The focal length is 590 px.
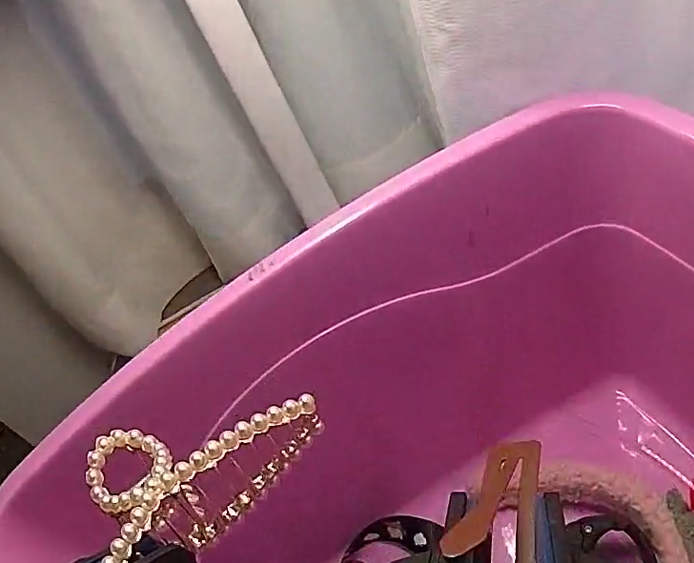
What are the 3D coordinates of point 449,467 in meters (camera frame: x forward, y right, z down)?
(0.322, 0.057, 0.107)

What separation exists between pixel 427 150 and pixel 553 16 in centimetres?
32.4

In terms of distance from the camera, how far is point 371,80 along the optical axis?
1.527 feet

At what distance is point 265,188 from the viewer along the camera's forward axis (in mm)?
509

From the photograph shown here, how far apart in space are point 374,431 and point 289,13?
0.300 meters

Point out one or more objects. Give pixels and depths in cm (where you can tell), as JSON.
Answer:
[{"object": "brown metal snap clip", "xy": [503, 551]}, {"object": "black strap", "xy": [394, 532], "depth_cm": 31.1}]

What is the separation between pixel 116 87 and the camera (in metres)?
0.401

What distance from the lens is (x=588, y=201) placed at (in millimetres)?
252

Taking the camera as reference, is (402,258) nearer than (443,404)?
Yes

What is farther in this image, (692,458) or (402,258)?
(692,458)

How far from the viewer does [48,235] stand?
18.44 inches

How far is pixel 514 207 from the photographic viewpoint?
0.247 m

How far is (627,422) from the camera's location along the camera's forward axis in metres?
0.305

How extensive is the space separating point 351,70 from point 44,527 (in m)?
0.376

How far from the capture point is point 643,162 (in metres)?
0.217

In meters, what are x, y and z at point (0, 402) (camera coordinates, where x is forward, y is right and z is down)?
(0.592, -0.415, 0.115)

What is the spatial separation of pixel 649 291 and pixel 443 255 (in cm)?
10.4

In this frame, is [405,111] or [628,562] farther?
[405,111]
